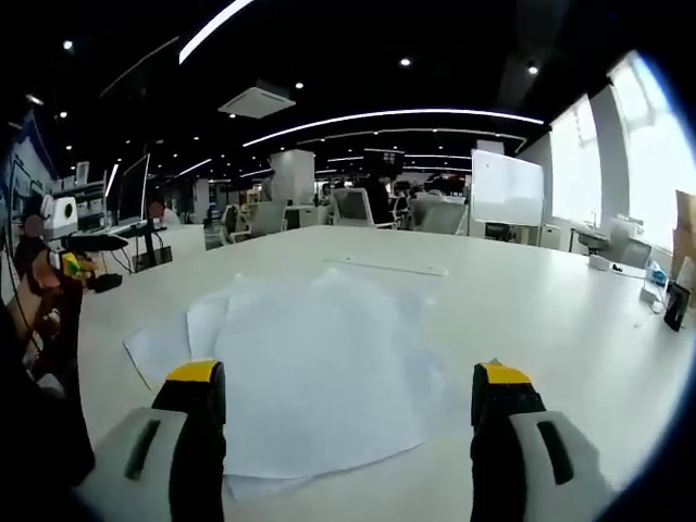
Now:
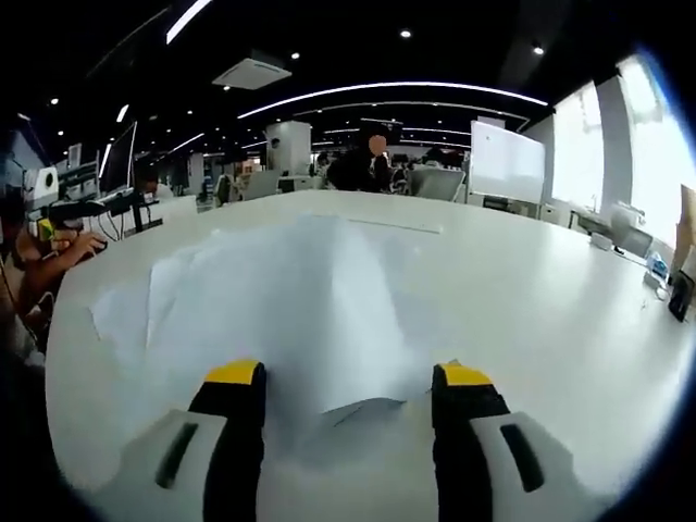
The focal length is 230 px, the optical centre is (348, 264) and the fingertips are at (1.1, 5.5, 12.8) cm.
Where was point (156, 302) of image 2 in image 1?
[197, 347]
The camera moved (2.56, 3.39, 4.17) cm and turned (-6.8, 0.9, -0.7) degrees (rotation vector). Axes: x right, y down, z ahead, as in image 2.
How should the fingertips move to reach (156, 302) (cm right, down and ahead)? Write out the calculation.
In image 1: (197, 347)
Lens distortion: too large to triangulate
Estimated depth ≈ 17.0 cm
Right of the camera ≈ -19.6 cm
Down from the camera ≈ 3.9 cm
From the fingertips = (right, down, depth) - fingertips = (-19.6, 3.9, 17.0) - (1.1, 5.5, 12.8) = (-20.7, -1.6, 4.2) cm
Is that point where the fingertips would close? no
